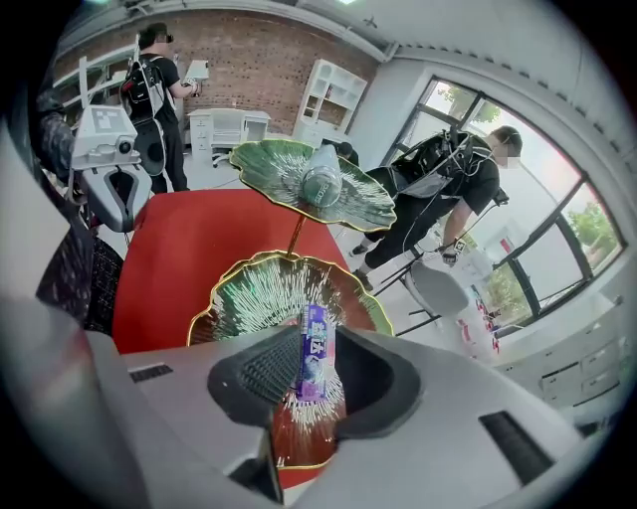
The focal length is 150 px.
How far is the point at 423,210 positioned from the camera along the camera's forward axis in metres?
0.74

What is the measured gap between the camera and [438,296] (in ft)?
2.58

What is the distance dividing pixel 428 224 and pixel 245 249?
963 mm

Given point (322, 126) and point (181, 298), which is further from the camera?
point (322, 126)

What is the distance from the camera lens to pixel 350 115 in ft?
8.24

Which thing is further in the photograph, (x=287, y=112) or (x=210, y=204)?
(x=287, y=112)

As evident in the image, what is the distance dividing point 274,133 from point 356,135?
5.706 feet

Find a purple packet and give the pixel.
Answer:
(314, 348)

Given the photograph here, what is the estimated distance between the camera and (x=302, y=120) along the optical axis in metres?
2.23

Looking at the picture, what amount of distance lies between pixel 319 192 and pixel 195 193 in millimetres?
537

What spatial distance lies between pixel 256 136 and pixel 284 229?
8.505ft

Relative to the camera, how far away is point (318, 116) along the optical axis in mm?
2488

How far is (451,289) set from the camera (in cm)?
68.9

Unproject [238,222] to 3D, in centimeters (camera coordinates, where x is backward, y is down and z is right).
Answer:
(-40.9, -8.6, -22.8)

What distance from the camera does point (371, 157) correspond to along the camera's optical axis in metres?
2.60

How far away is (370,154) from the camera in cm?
259.9

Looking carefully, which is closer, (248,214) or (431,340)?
(248,214)

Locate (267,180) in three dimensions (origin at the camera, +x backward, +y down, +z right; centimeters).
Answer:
(-11.2, -5.7, -3.9)
